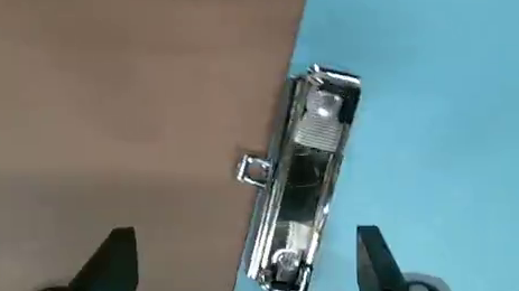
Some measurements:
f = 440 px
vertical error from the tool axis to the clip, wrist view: Up: 12 mm
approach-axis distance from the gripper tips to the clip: 20 mm
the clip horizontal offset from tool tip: Right: 22 mm
